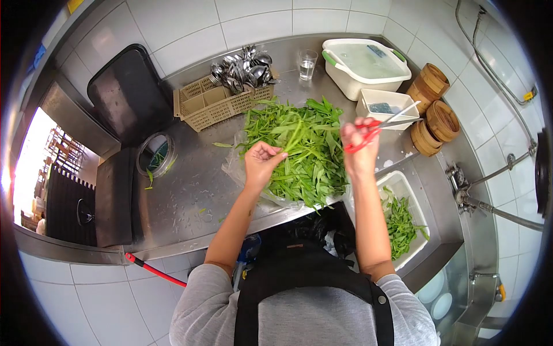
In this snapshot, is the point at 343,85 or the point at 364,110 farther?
the point at 343,85

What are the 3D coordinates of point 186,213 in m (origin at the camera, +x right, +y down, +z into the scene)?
(-0.337, 0.144, 0.564)

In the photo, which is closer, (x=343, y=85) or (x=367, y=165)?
(x=367, y=165)

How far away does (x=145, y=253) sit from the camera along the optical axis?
47.1cm

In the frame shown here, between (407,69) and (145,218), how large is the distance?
135.6 centimetres

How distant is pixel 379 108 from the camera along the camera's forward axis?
0.640 meters

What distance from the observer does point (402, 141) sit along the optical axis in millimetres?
651

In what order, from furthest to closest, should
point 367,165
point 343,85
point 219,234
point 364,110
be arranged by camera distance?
point 343,85 > point 364,110 > point 219,234 > point 367,165

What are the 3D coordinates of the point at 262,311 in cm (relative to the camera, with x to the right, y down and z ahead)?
(-2.3, 18.2, 17.9)

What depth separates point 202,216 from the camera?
56.5 centimetres

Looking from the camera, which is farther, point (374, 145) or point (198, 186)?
point (198, 186)

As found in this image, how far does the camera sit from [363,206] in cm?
32.2

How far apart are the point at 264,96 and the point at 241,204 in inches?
18.34

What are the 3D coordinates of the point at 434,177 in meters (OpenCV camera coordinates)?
(0.820, 0.023, 0.673)

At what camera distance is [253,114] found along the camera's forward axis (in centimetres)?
67.6

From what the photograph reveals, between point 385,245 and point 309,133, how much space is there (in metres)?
0.377

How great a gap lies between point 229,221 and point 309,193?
0.798 feet

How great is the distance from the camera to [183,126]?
0.699 m

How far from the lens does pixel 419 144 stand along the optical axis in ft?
1.998

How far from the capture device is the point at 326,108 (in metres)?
0.570

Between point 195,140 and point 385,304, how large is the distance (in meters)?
0.790

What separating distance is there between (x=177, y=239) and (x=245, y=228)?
0.347 metres

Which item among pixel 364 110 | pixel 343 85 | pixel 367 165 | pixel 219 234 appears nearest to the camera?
pixel 367 165
